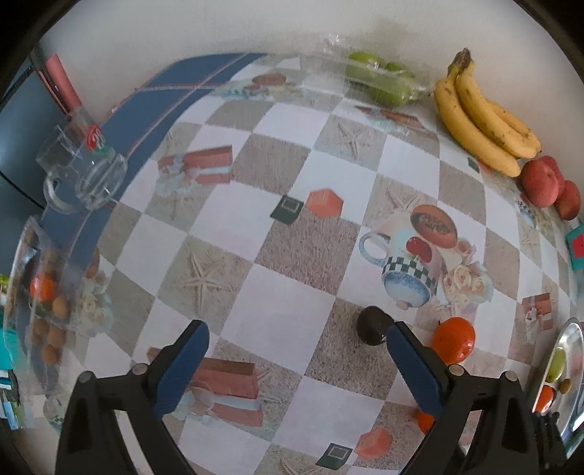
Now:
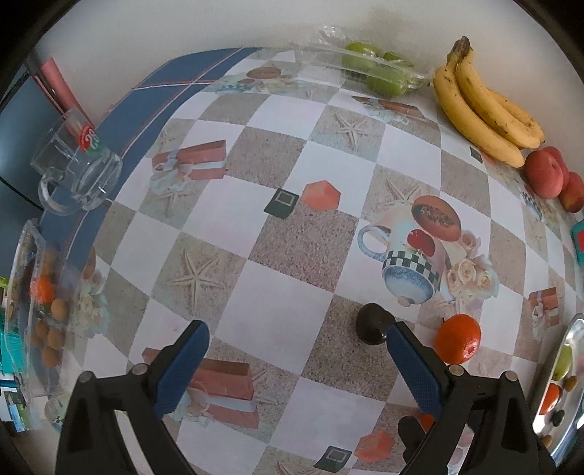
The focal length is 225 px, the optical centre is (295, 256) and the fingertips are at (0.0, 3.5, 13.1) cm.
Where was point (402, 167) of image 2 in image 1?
[402, 177]
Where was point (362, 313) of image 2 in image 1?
[363, 315]
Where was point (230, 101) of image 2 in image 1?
[237, 107]
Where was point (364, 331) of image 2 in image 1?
[364, 332]
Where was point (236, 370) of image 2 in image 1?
[241, 370]
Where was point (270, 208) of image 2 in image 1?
[275, 214]
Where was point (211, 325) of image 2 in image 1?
[215, 326]
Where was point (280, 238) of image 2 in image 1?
[285, 243]
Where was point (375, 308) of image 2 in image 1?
[375, 311]
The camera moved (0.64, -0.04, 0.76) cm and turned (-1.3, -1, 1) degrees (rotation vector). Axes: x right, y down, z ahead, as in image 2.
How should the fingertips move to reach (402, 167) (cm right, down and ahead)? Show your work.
Match in image 1: (402, 177)
Lens distortion: too large to triangulate
Depth by eye ≈ 18.3 cm
Right of the camera ≈ 10.1 cm
Down from the camera ≈ -8.4 cm
From the fingertips = (right, down, depth) − fingertips = (10.1, -8.4, 18.3) − (0.0, 3.5, 13.1) = (10.1, -11.9, 5.2) cm
If I closed now, would that point be between the fingertips? no
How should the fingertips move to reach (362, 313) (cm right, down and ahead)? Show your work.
Match in image 1: (363, 315)
Lens distortion: small
Without the rotation = (363, 315) rotated by (1.3, 1, -1) degrees = (368, 309)
Disparity in x = 368 − 362 = 6 px, too small to triangulate
Depth by eye ≈ 13.5 cm
Right of the camera ≈ 4.3 cm
Down from the camera ≈ 3.6 cm
From the fingertips = (right, down, depth) − fingertips = (4.3, 3.6, 13.5) − (0.0, 3.5, 13.1) = (4.3, 0.1, 0.4) cm
If I closed now, would that point be between the fingertips? maybe
